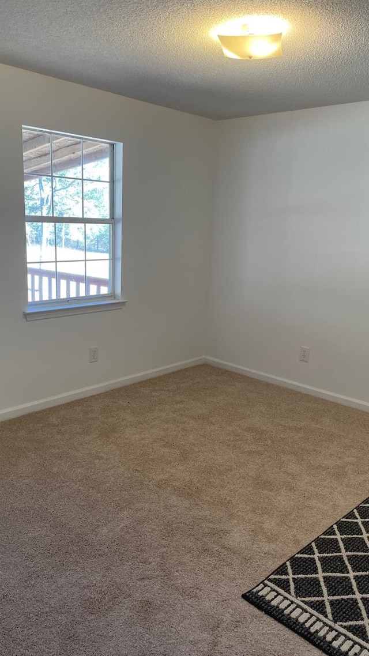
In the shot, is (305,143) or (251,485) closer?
(251,485)

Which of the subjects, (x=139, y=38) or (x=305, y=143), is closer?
(x=139, y=38)

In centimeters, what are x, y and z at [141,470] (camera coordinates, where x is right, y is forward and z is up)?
(-24, 279, -81)

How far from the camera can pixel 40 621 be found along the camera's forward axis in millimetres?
1765

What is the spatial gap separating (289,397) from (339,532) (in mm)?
1741

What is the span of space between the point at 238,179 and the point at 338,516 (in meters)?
2.94

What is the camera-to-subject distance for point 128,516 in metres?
2.38

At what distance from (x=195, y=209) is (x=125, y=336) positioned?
4.26ft

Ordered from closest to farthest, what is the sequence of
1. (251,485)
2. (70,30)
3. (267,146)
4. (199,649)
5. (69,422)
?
1. (199,649)
2. (70,30)
3. (251,485)
4. (69,422)
5. (267,146)

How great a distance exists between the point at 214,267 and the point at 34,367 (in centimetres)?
195

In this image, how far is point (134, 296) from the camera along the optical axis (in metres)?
4.05

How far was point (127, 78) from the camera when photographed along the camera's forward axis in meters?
3.05

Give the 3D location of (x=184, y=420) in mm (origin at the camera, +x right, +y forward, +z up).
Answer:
(-2, 3482, -653)

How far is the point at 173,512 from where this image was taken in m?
2.42

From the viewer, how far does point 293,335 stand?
4.15 m

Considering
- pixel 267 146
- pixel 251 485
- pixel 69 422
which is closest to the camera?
pixel 251 485

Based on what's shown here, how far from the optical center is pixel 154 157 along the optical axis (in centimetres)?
392

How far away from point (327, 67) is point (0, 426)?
293 cm

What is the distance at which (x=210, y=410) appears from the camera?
369cm

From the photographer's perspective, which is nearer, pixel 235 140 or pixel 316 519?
pixel 316 519

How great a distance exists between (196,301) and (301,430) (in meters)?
1.70

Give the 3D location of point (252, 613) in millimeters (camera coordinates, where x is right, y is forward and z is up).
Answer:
(253, 1841, -1064)

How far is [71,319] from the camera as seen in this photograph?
364cm
